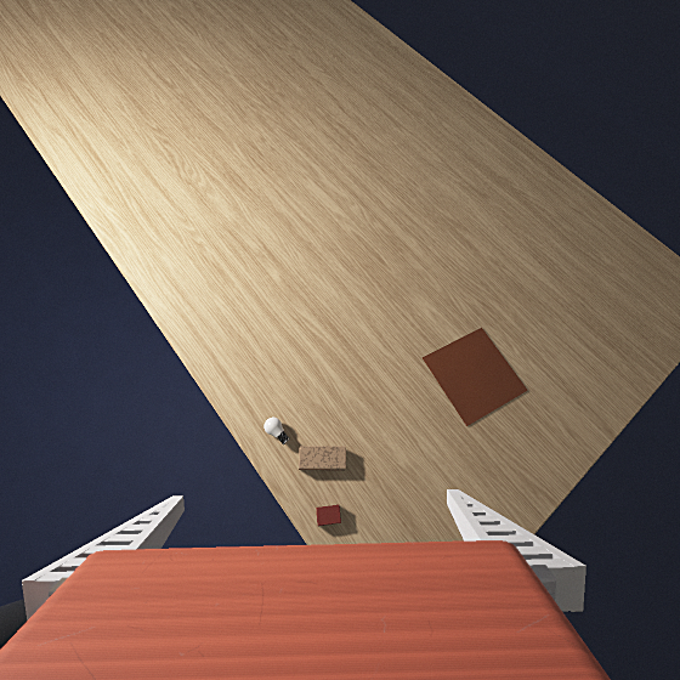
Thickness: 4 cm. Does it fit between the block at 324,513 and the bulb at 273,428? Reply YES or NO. YES
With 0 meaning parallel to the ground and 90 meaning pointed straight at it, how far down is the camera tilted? ~65°
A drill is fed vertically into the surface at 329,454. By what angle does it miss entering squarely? ~0°
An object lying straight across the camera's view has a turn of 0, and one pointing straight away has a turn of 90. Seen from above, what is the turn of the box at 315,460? ~0°
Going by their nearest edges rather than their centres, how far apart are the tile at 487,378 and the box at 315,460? ~16 cm
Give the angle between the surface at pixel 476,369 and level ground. ~0°
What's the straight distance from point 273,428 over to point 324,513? ~11 cm
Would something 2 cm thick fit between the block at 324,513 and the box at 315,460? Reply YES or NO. YES
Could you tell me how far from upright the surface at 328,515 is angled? ~90°
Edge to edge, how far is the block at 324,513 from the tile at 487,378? ~19 cm
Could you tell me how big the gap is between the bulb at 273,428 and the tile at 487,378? ~21 cm
